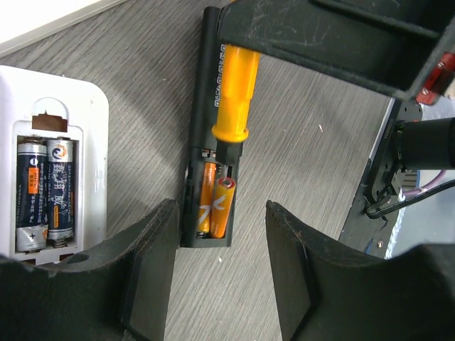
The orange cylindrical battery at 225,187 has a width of 1.1 centimetres.
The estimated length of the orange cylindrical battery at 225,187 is 3.8 centimetres.
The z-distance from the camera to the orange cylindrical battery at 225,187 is 16.0 centimetres.
